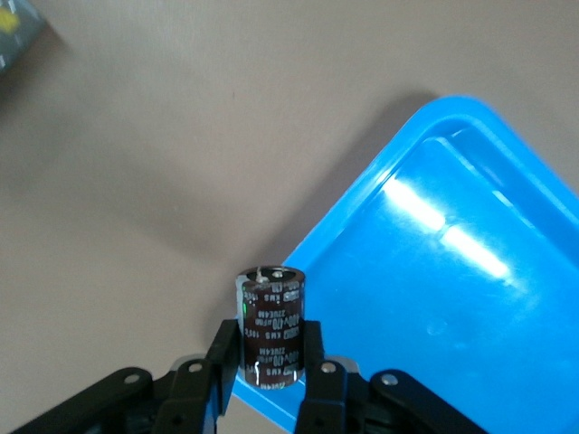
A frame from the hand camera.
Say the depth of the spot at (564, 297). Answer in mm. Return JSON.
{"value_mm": 279}
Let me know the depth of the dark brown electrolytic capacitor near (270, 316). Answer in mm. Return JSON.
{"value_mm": 143}
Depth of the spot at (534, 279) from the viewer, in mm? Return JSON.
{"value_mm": 275}
